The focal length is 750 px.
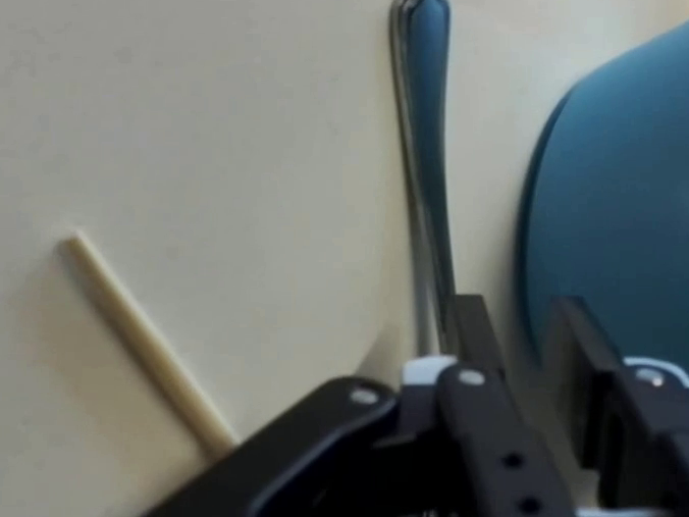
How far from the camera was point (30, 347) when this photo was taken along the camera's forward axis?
0.116 meters

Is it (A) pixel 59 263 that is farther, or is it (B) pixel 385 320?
(B) pixel 385 320

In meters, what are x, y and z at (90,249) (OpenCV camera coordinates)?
(-0.040, -0.001, 0.120)

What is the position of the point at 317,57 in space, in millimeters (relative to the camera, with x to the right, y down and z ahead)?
(-5, -41, 156)

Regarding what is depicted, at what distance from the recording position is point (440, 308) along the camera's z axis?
199 mm

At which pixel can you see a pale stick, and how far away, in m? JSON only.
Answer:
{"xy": [149, 343], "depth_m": 0.131}

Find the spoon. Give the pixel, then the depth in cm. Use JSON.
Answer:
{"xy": [429, 158], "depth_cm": 18.8}

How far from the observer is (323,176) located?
16.2 centimetres

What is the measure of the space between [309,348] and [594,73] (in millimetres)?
143

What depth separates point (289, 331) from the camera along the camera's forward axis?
0.160 metres

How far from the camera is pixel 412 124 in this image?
0.183m

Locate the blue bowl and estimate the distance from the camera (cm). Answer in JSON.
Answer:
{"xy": [629, 178], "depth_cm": 19.6}

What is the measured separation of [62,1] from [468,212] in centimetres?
12.6

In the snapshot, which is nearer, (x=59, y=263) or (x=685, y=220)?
(x=59, y=263)

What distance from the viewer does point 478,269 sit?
218 mm

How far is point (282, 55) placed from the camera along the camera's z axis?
149mm

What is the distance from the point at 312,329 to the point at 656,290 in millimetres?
88

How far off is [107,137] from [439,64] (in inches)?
3.69

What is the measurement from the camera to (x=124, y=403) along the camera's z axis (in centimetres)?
13.0

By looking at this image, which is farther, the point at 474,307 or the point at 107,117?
the point at 474,307
